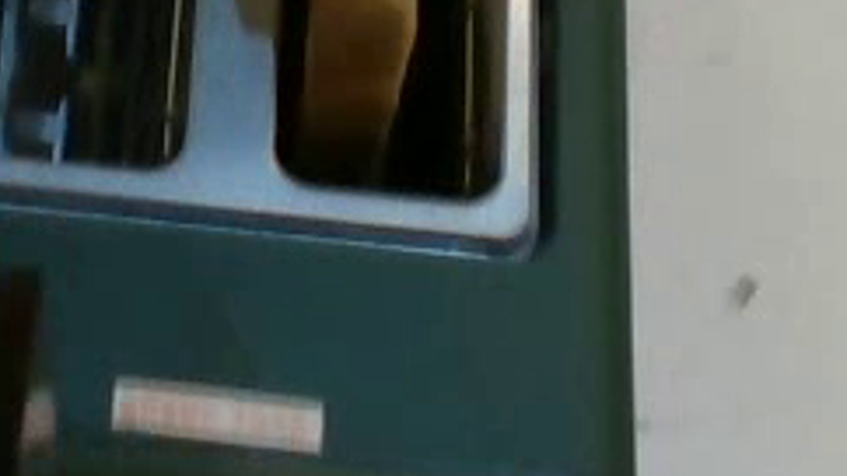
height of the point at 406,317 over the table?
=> 15.9 centimetres
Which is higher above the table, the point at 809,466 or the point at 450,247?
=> The point at 450,247
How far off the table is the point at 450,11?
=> 14.1 centimetres
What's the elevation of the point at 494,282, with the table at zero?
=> 15.9 centimetres
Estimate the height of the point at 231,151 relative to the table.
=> 15.9 centimetres
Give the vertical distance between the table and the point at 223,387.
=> 15.9 centimetres
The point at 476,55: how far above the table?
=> 14.9 centimetres
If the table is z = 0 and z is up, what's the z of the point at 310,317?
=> 15.9 centimetres
